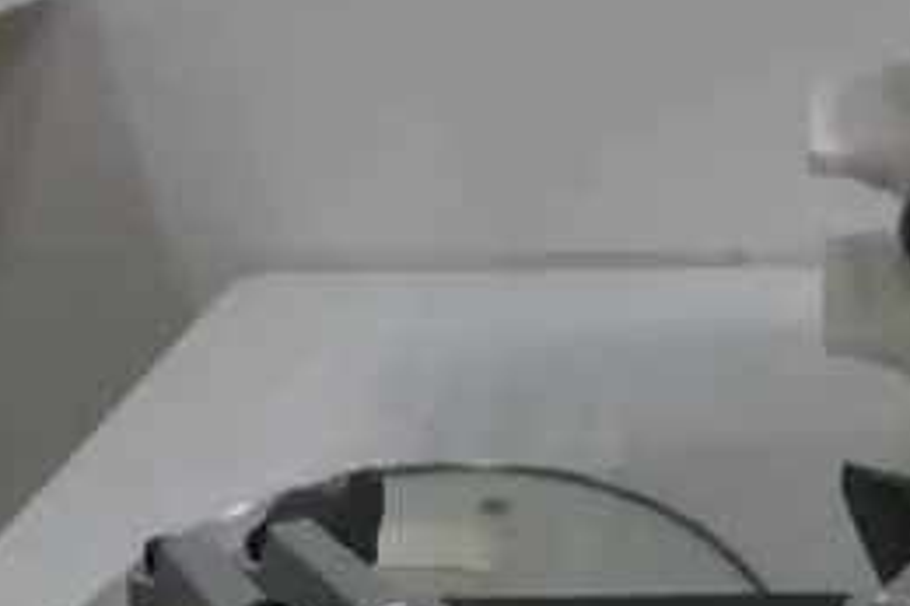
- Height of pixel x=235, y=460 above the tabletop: 0mm
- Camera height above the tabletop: 301mm
